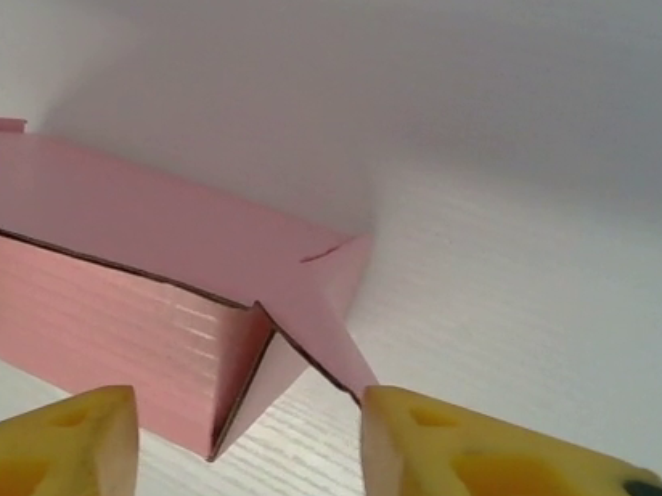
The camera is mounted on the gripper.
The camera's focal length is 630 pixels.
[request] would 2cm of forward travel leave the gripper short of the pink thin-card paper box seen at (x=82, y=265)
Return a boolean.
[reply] true
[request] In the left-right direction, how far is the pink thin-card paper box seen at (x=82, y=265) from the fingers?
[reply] left: 3.3cm
